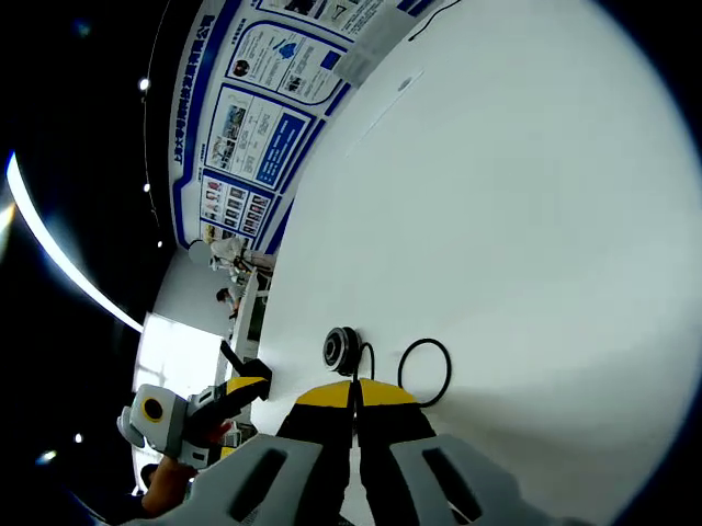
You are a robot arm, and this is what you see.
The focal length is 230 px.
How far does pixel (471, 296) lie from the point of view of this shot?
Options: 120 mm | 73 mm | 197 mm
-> 120 mm
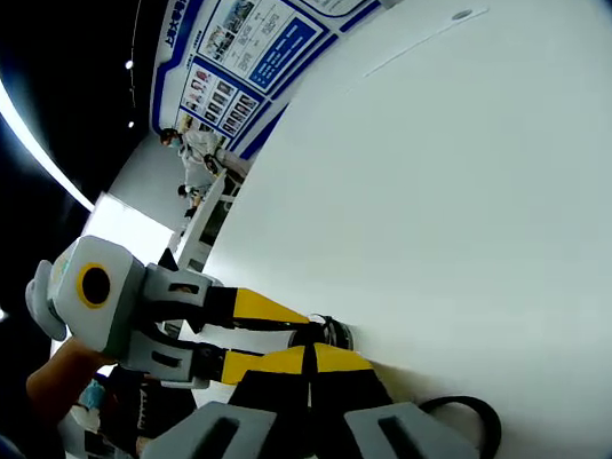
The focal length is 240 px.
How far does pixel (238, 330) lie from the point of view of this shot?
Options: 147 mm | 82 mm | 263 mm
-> 263 mm
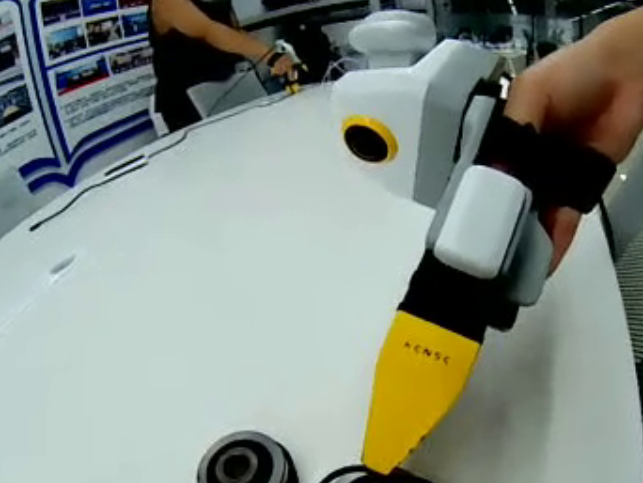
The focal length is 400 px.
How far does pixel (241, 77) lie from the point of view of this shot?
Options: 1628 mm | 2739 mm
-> 1628 mm
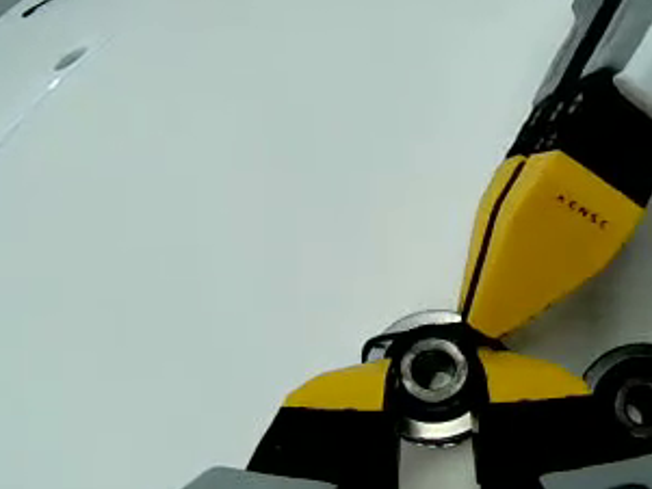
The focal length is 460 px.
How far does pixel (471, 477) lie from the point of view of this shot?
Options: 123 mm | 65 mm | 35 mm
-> 123 mm
